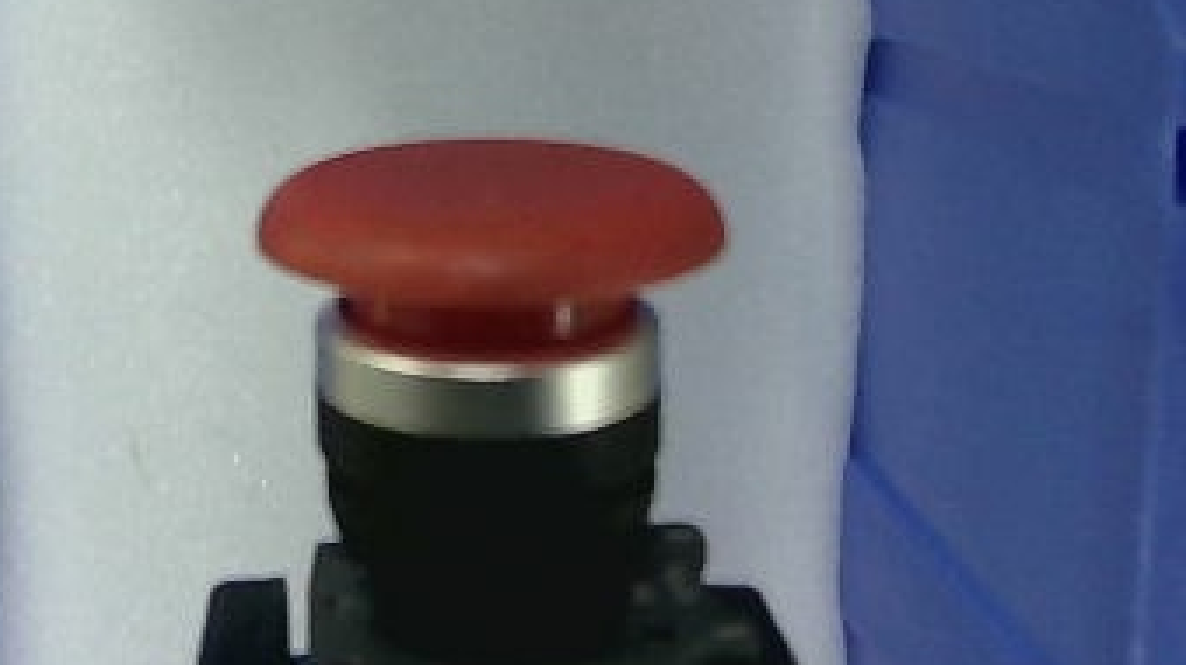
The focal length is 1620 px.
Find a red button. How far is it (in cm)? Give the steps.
Location: (491, 232)
Edge pixels: (264, 246), (718, 246)
Span in the image = 718 - 264 = 454 px
Physical span ~ 4.1 cm
Distance from the camera = focal length * physical span / span in the image = 1620 * 4.1 / 454 = 14.6 cm
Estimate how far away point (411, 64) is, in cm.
30.4
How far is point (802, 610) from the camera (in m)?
0.322
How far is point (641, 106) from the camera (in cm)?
30.6
